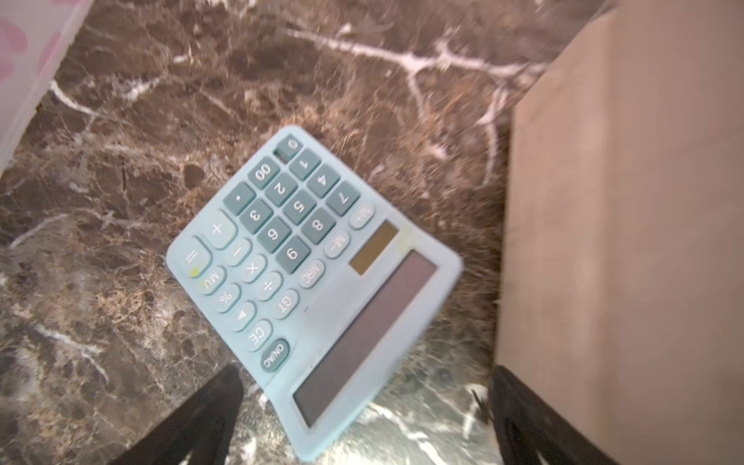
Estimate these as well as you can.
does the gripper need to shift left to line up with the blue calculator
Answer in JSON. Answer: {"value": true}
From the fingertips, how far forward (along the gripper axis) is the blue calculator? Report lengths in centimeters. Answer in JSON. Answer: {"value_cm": 5}
